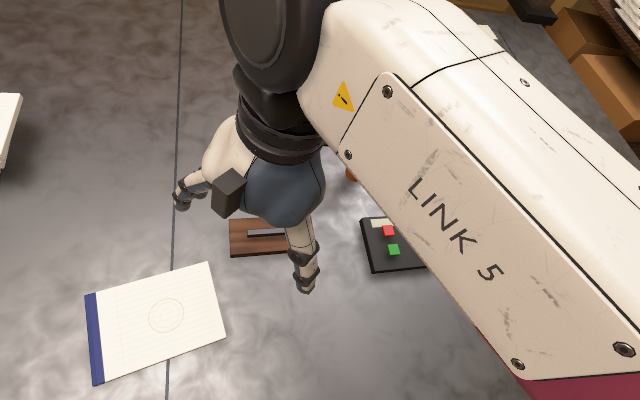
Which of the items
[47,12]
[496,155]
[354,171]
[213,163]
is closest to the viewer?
[496,155]

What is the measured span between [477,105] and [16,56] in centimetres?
108.2

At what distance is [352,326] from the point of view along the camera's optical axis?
0.662 metres

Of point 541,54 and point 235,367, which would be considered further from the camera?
point 541,54

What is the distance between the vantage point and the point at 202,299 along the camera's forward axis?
1.995 feet

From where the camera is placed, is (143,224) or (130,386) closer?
(130,386)

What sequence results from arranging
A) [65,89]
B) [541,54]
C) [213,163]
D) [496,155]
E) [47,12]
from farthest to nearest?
[541,54] > [47,12] > [65,89] > [213,163] > [496,155]

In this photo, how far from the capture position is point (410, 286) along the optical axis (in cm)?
73.4

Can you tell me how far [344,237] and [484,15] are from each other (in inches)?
51.37

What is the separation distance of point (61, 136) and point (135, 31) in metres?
0.388

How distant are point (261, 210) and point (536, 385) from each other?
17.5 cm

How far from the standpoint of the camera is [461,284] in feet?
0.365

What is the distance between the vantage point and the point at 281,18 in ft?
0.396

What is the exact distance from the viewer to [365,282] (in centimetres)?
71.3

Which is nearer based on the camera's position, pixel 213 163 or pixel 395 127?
pixel 395 127

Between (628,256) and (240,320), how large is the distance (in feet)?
2.047

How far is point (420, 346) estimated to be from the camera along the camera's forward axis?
2.214 feet

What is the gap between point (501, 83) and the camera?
0.343 ft

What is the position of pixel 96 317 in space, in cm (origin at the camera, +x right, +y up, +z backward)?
(-38.2, -20.1, -55.6)

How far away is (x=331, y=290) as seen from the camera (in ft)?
2.255

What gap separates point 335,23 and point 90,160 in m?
0.773

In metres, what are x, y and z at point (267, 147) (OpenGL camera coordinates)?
(-0.031, 0.031, -0.192)

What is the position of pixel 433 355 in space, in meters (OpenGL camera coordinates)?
(0.234, -0.321, -0.672)
